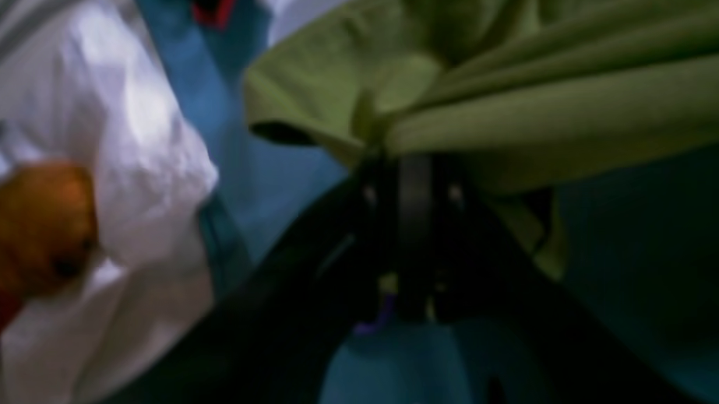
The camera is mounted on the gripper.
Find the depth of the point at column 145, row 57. I'd say 0.329 m.
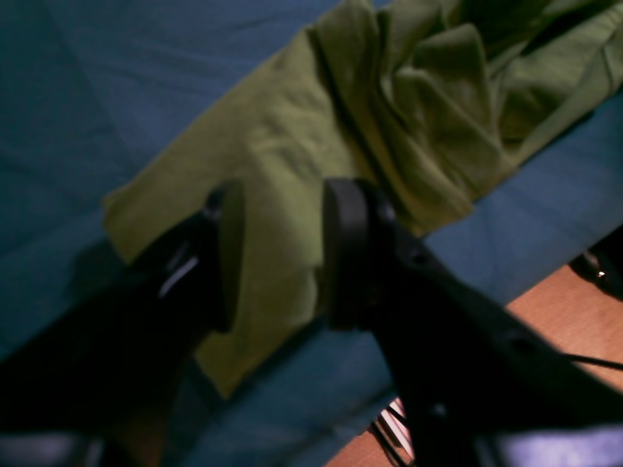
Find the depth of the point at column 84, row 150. I'd say 0.193 m.
